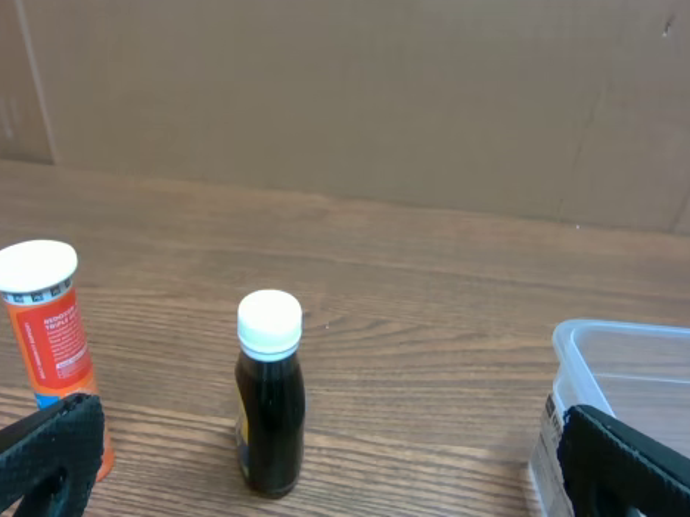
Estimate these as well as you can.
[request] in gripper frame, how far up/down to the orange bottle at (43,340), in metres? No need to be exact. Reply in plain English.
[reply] In the gripper's frame, the vertical correction needed to align with the orange bottle at (43,340) is 0.05 m down.
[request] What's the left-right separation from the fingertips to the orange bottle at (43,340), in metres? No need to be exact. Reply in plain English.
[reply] I need to move sideways to line up with the orange bottle at (43,340), and the move is 0.12 m left.
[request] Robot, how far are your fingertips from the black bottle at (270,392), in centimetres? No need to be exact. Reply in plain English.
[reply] The distance from the fingertips to the black bottle at (270,392) is 13 cm.
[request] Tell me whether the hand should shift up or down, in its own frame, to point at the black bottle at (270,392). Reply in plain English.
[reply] For pointing at the black bottle at (270,392), the required vertical shift in the gripper's own frame is down.
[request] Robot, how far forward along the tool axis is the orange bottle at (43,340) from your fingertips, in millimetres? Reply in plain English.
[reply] For the fingertips to be even with the orange bottle at (43,340), the arm must advance 93 mm.
